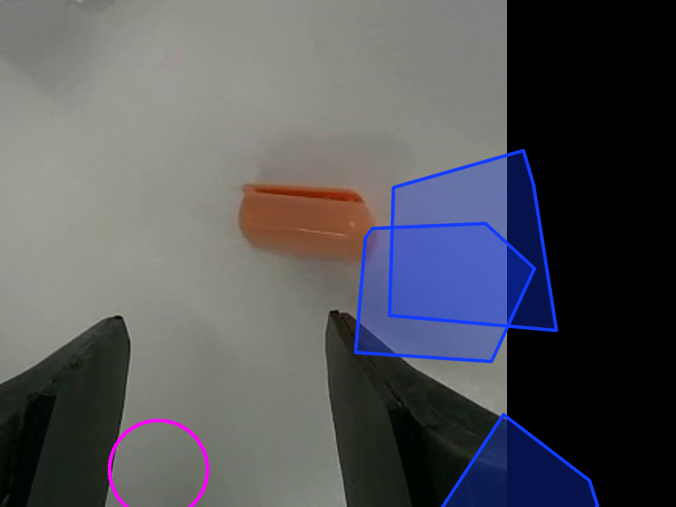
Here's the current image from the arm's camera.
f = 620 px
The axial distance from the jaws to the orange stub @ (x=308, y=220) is 4 cm.
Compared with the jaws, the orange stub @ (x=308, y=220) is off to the right.
